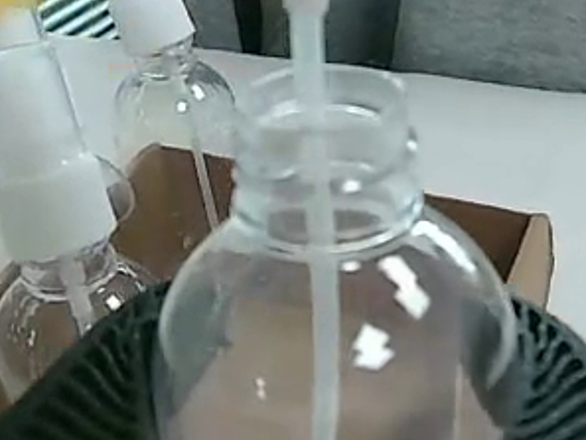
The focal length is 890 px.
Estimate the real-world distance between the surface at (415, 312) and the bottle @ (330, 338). Approximately 0.010 m.
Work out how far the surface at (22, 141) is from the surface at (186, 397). Approximately 0.096 m.
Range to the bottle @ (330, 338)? Approximately 0.102 m.
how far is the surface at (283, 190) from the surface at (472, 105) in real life Approximately 0.353 m.
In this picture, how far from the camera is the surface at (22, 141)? Approximately 0.186 m.
